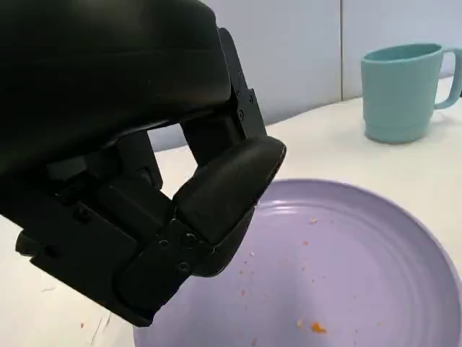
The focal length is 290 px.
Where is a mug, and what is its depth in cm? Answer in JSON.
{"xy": [400, 75], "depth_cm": 28.1}
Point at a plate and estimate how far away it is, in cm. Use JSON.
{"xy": [330, 256], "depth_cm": 21.2}
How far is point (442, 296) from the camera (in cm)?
15.7
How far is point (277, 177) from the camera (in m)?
0.331
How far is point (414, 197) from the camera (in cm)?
25.2
